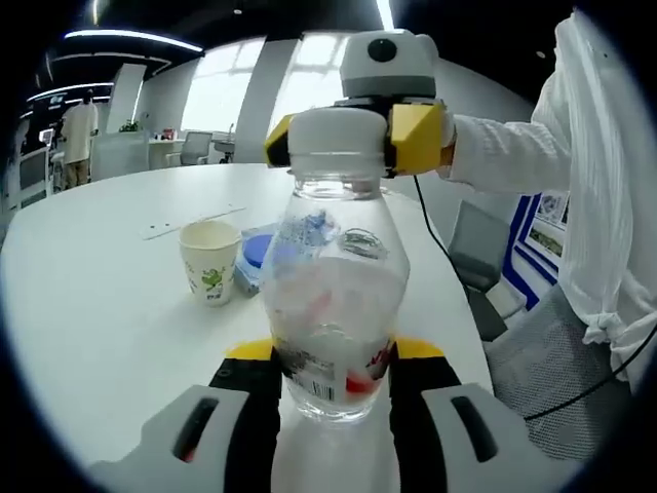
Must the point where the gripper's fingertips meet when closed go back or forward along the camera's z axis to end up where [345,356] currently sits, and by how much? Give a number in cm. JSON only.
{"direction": "back", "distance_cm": 5.2}

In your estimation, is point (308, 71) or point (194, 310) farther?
point (308, 71)

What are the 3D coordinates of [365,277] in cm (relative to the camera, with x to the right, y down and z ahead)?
(0.9, 1.0, 6.4)

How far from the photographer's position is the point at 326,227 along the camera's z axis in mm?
62

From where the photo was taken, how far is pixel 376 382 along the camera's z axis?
92 millimetres

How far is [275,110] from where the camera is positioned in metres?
2.457

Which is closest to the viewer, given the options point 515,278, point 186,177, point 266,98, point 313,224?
point 313,224

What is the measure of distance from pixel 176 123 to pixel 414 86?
5.092 m

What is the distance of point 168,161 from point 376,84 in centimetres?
317.6

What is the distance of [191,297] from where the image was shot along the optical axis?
0.699ft

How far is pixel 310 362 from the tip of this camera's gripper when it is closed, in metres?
0.048

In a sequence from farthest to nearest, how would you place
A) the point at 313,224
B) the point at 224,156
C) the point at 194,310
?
the point at 224,156 > the point at 194,310 > the point at 313,224

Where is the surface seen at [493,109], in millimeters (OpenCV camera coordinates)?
(1875, -1599, 1660)

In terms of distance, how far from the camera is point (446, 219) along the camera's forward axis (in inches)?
86.90

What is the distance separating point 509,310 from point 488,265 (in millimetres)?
329

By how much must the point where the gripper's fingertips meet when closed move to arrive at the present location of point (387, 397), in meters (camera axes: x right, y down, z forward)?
(0.054, 0.100, 0.045)

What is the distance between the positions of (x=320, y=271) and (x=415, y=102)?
0.132 metres

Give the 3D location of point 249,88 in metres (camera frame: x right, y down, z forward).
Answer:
(-1.274, -2.327, 2.435)

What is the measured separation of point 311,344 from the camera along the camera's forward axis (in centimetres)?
7.2

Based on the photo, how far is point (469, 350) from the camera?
0.248m

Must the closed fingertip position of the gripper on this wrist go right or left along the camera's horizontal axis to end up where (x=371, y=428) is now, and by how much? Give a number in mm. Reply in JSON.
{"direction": "right", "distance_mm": 34}

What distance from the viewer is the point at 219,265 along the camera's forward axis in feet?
0.632

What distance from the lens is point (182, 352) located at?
147 millimetres

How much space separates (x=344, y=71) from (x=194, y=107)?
15.010 ft

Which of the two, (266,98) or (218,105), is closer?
(266,98)

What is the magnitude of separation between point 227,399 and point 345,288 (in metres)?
0.057
